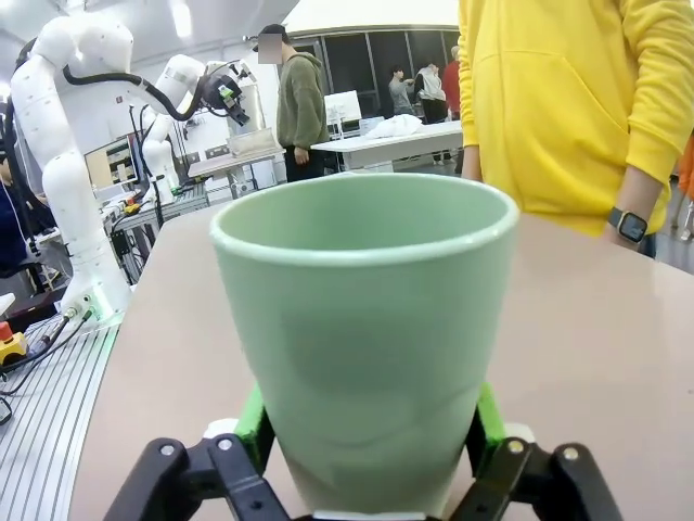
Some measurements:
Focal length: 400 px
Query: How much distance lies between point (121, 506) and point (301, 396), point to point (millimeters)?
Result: Approximately 52 millimeters
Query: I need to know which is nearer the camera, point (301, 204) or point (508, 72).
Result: Point (301, 204)
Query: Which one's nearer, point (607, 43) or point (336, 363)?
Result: Point (336, 363)
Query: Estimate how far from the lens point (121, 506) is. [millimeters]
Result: Approximately 70 millimeters
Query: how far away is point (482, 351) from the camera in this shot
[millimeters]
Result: Approximately 87 millimeters
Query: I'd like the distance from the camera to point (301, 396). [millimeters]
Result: Approximately 88 millimeters
